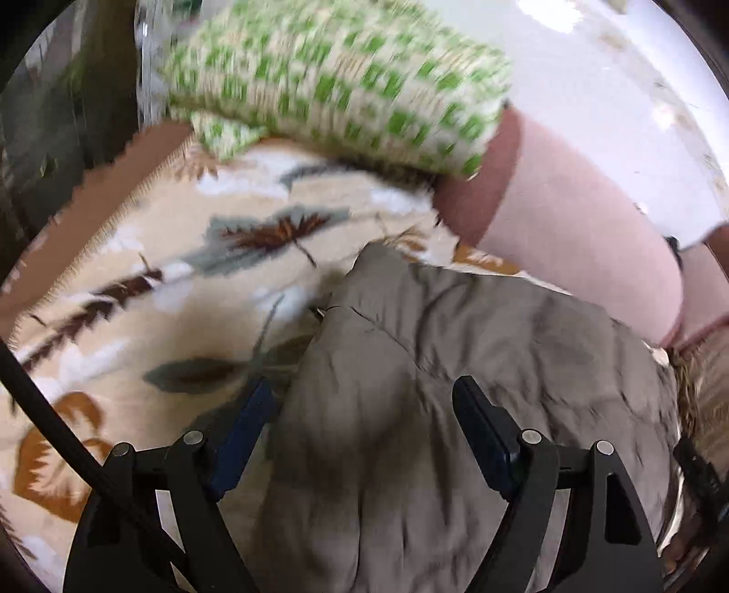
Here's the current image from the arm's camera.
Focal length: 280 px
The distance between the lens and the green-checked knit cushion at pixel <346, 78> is 240 mm.
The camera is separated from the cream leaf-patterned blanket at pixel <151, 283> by 204 mm.
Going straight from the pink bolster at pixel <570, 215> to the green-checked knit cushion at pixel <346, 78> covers 398 mm.
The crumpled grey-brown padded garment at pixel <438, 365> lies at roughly 138 mm from the camera.
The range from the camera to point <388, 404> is 125 mm.
